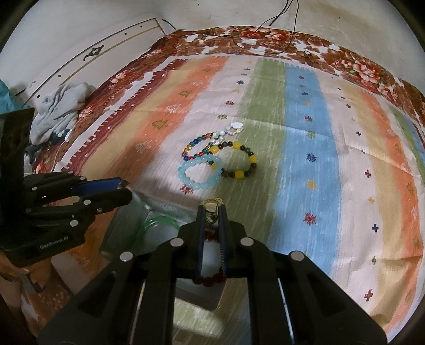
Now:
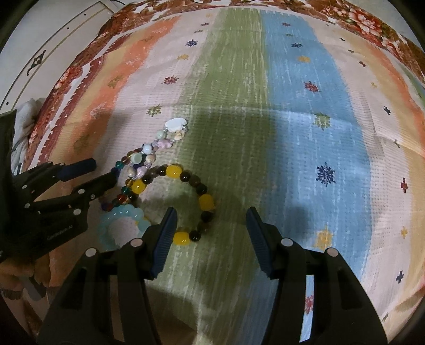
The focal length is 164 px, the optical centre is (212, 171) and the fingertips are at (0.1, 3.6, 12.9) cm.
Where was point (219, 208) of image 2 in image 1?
[259, 163]
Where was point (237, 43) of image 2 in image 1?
[269, 89]
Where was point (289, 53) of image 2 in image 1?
[299, 99]
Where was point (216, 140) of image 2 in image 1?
[257, 136]
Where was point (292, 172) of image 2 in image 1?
[293, 154]
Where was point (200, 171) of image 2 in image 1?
[250, 147]
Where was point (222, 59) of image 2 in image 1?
[260, 97]
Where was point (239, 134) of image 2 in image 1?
[269, 135]
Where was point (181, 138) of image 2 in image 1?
[240, 132]
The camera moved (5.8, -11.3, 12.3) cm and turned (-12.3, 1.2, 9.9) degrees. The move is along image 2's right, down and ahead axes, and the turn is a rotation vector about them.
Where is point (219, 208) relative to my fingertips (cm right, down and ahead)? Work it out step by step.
Same point in image 1: (259, 163)
Lens distortion: small
Without the rotation = (259, 163) rotated by (12.3, -1.2, -9.9) degrees = (252, 119)
Disparity in y = 119 − 208 = -89 px
Pixels from centre = 119 − 171 = -52 px
Depth = (focal length × move down − pixels from centre × move ahead) / disparity = (164 × (-11.3) − (-52) × 12.3) / (-89) = (-1853.2 − (-639.6)) / (-89) = -1213.6 / (-89) = 13.6 cm
Right of the camera = (x − centre x) × depth / focal length = (219 − 212) × 13.6 / 164 = 0.6 cm
Down from the camera = (y − centre y) × depth / focal length = (208 − 171) × 13.6 / 164 = 3.1 cm
Offset = (right, down, depth) − fingertips = (0.6, 3.1, 13.6) − (0.1, 3.6, 12.9) = (0.5, -0.5, 0.7) cm
Between the fingers? maybe
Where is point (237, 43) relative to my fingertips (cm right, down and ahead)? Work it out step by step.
Same point in image 1: (269, 89)
Lens distortion: too large to triangulate
Estimated depth ≈ 21.0 cm
Right of the camera ≈ 4.3 cm
Down from the camera ≈ -21.5 cm
Offset = (right, down, depth) − fingertips = (4.3, -21.5, 21.0) − (0.1, 3.6, 12.9) = (4.2, -25.1, 8.1) cm
Between the fingers? no
